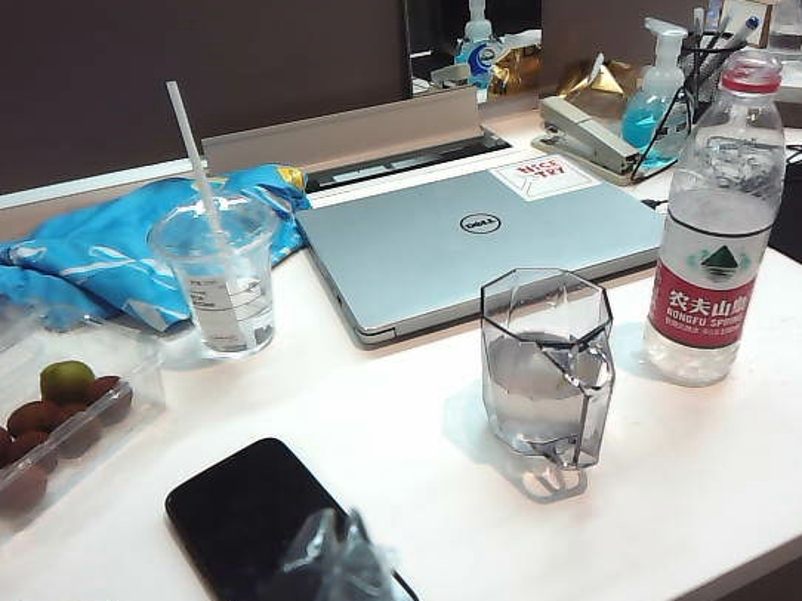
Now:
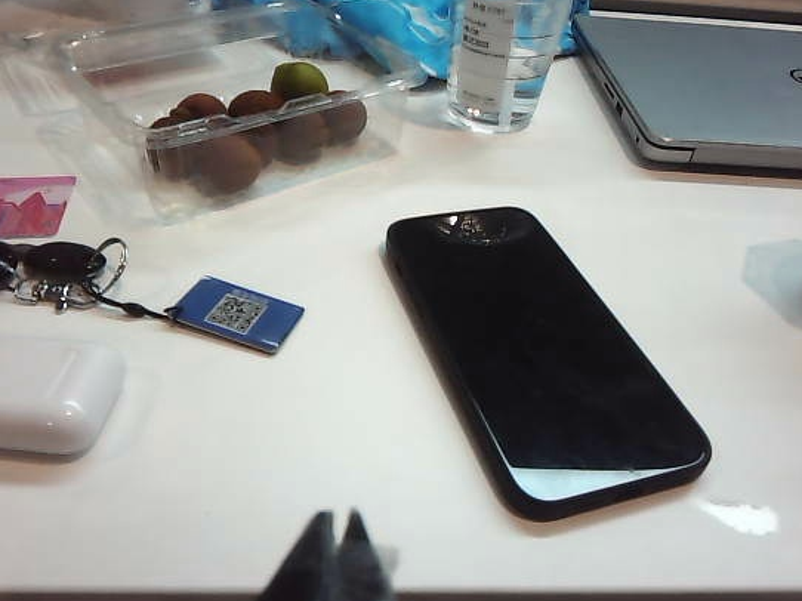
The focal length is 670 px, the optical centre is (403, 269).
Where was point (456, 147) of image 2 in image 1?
[216, 382]
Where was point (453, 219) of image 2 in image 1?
[216, 472]
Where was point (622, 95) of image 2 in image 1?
[338, 290]
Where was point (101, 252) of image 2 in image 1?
out of view
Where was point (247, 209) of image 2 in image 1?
[46, 520]
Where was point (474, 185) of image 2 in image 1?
[235, 419]
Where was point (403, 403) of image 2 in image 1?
out of view
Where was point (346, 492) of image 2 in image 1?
out of view
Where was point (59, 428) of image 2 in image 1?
out of view
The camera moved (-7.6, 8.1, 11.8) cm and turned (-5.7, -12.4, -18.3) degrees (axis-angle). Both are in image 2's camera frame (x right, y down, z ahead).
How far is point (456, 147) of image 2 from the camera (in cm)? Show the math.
Match in image 1: (216, 382)
Lens distortion: small
With the camera's turn undone = (216, 382) rotated by (5.7, 12.4, 18.3) degrees = (350, 273)
Shift in y = 273 - 147 = 126 px
Pixels from centre = 273 - 269 = 4 px
Depth = (focal length * move down - pixels from centre * move ahead) / shift = (670 * 8.1 - 4 * 11.8) / 126 = (5427 - 47.2) / 126 = 5379.8 / 126 = 42.7 cm
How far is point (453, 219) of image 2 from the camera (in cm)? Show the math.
Match in image 1: (216, 472)
Lens distortion: small
With the camera's turn undone = (216, 472) rotated by (5.7, 12.4, 18.3) degrees = (326, 353)
Shift in y = 353 - 219 = 134 px
Pixels from centre = 353 - 269 = 84 px
Depth = (focal length * move down - pixels from centre * move ahead) / shift = (670 * 8.1 - 84 * 11.8) / 134 = (5427 - 991.2) / 134 = 4435.8 / 134 = 33.1 cm
